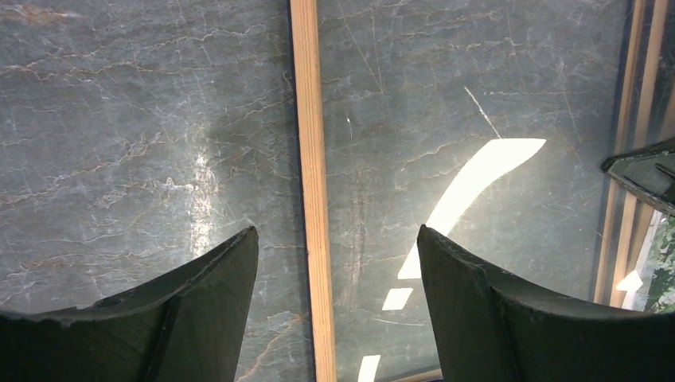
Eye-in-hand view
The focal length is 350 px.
What distance is pixel 592,173 from the camera at? (Unit: cm) A rough figure will do. Answer in JSON.
=> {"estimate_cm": 35}
Let me know whether pixel 466,219 is farther from the camera than 16 cm. Answer in JSON.
=> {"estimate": true}
Check whether the distance from the camera to pixel 123,52 exceeds 40 cm. Answer in JSON.
=> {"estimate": false}
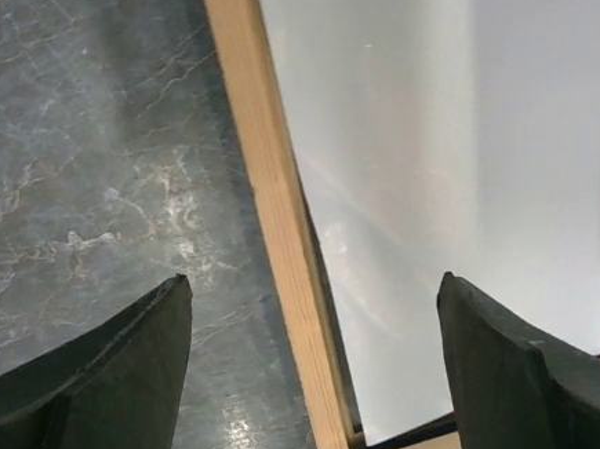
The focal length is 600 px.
What distance is pixel 326,303 from the camera at? (Unit: cm) A rough figure will do. Answer in JSON.
=> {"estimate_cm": 27}
Let me know whether pixel 18,212 is farther from the camera than 54 cm. Answer in JSON.
=> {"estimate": false}
Check whether the distance from the camera to pixel 246,327 exceeds 60 cm. Answer in JSON.
=> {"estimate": false}
